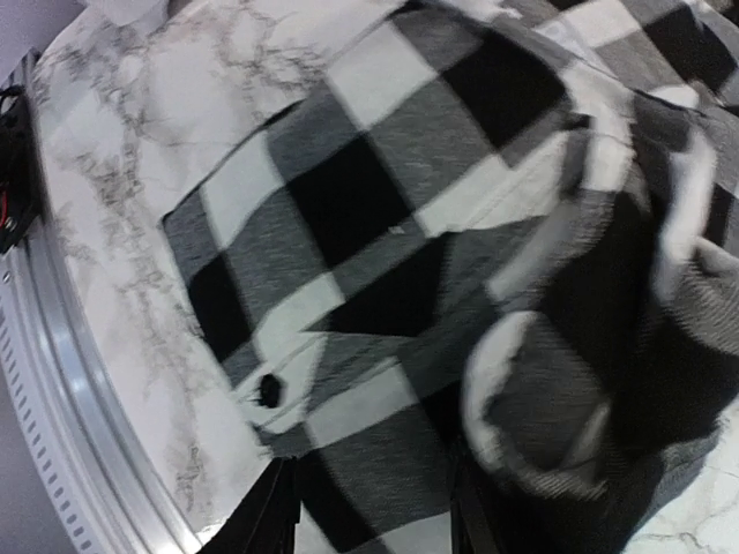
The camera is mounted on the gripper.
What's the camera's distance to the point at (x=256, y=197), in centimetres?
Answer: about 15.7cm
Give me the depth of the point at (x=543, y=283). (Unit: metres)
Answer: about 0.079m
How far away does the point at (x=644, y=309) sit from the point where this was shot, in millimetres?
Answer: about 74mm
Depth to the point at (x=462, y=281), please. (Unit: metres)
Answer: about 0.126m
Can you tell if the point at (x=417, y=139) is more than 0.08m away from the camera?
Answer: yes
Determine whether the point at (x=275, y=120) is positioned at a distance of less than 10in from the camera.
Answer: yes
